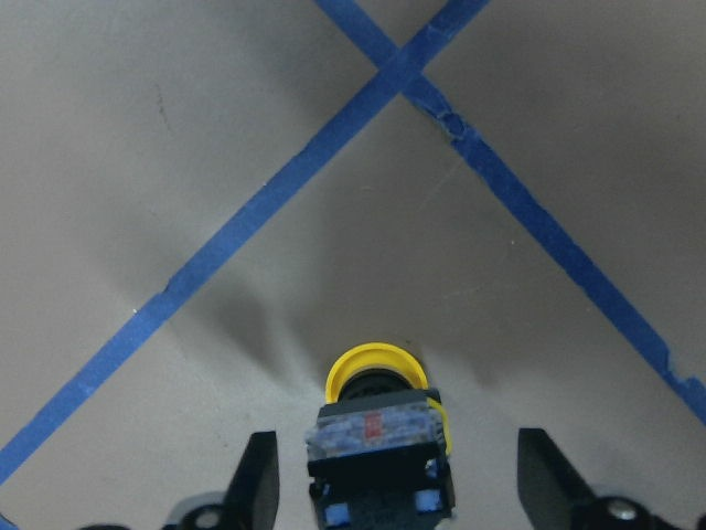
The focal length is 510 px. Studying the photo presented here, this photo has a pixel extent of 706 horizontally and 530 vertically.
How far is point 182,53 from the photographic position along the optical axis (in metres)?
0.18

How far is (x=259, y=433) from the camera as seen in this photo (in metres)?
0.15

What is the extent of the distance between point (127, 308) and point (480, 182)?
0.14 m

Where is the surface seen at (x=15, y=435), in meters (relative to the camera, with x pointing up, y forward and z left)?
(-0.067, 0.201, 0.135)

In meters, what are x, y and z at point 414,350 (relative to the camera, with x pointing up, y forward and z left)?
(-0.032, 0.195, -0.022)

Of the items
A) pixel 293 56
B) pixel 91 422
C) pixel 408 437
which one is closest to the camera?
pixel 408 437

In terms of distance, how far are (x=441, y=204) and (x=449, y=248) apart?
1.6cm

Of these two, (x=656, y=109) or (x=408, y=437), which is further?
(x=656, y=109)

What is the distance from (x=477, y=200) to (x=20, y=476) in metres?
0.21

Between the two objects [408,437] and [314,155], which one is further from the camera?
[314,155]

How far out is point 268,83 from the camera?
0.594 ft

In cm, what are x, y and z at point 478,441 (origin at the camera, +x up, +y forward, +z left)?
(-6.8, 19.9, -4.8)

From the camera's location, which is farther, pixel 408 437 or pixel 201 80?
pixel 201 80

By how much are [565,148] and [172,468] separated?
7.58 inches

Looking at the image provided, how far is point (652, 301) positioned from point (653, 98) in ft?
0.24

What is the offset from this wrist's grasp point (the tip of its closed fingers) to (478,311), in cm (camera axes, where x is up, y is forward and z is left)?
(4.1, 3.2, -3.3)

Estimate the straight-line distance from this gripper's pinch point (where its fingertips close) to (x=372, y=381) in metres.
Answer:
0.03

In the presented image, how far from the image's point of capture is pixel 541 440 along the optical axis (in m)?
0.14

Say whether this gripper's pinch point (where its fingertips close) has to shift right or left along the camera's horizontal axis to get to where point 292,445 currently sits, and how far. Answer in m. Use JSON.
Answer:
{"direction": "left", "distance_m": 0.037}

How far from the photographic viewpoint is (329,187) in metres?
0.19

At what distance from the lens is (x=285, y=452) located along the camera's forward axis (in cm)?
20.1

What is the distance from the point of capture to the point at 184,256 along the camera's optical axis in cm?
19.0

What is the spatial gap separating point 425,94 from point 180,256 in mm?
107

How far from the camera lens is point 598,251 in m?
0.19

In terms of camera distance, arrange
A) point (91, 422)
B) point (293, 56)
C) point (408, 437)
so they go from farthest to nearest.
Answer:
1. point (91, 422)
2. point (293, 56)
3. point (408, 437)

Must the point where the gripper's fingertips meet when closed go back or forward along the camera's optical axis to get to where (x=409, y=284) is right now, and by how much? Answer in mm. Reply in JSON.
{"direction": "forward", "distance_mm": 31}

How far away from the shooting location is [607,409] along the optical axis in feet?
0.65
